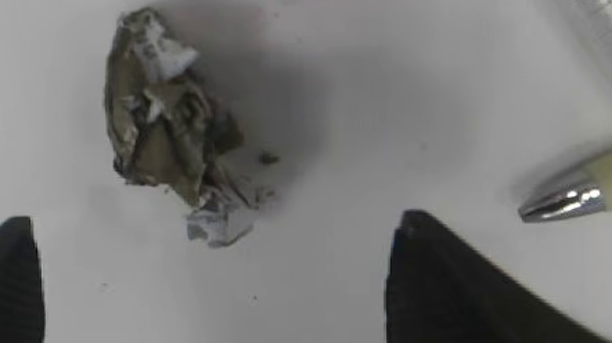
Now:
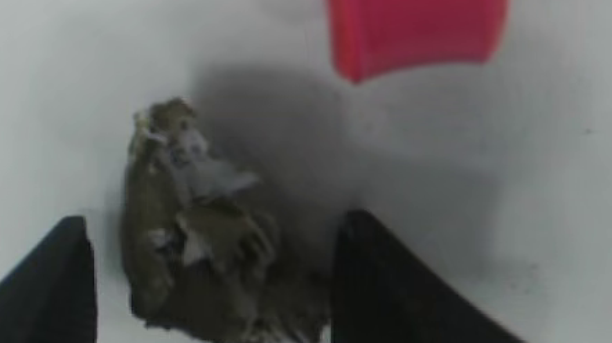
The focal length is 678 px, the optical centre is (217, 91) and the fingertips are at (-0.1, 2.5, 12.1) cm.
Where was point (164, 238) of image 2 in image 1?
[133, 103]
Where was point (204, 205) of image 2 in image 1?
[164, 83]
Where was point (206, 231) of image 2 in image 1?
[162, 95]
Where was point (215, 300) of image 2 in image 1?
[175, 158]
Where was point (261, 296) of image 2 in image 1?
[204, 147]
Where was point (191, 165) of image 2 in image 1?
[157, 56]
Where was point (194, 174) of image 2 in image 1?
[159, 63]
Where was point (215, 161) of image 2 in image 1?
[167, 40]
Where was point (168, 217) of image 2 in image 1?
[138, 90]
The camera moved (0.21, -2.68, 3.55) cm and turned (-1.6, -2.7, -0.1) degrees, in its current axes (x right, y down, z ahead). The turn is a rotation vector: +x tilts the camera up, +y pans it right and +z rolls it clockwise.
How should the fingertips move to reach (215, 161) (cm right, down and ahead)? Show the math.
In image 1: (167, 40)
Lens distortion: small
Corrected for the turn = (167, 40) rotated by (1.6, 2.7, 0.1) degrees = (199, 21)
Disparity in y = 21 - 161 = -140 px
Pixels from centre = 21 - 91 = -70 px
Depth = (focal length · move down - pixels from centre · move ahead) / disparity = (678 · (-2.68) - (-70) · 3.55) / (-140) = (-1817.04 - (-248.5)) / (-140) = -1568.54 / (-140) = 11.2 cm
Right of the camera = (x - centre x) · depth / focal length = (215 - 217) · 11.2 / 678 = 0.0 cm
Down from the camera = (y - centre y) · depth / focal length = (161 - 91) · 11.2 / 678 = 1.2 cm
Offset = (right, down, depth) - fingertips = (0.0, 1.2, 11.2) - (-0.1, 2.5, 12.1) = (0.1, -1.3, -0.9) cm
If I closed now, would that point be between the fingertips? maybe
